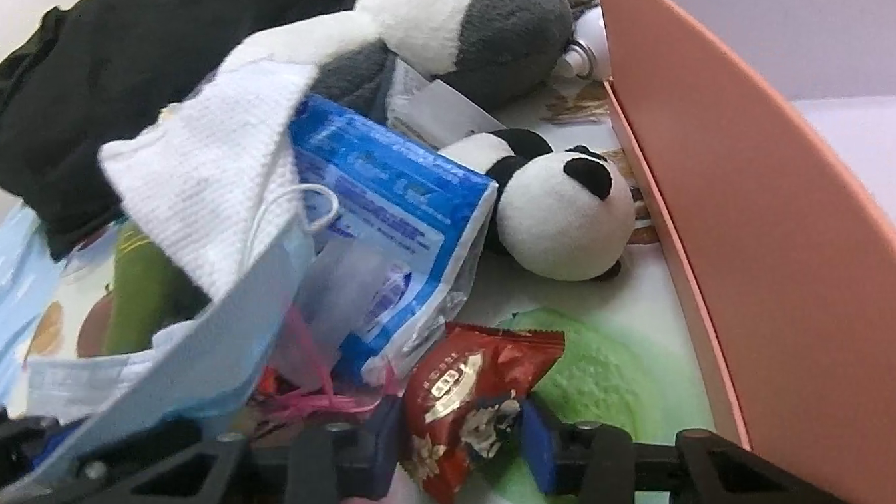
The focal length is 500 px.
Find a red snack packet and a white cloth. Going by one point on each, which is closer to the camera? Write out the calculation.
Red snack packet: pixel (462, 393), depth ≈ 13.3 cm
White cloth: pixel (208, 180), depth ≈ 19.3 cm
Compare the depths: 13.3 < 19.3
Answer: red snack packet
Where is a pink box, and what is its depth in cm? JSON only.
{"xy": [795, 90], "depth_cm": 25.3}
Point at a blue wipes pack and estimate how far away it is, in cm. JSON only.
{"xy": [418, 207], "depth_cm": 19.5}
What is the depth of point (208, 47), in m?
0.37
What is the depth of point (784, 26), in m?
0.22
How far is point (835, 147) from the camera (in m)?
0.22
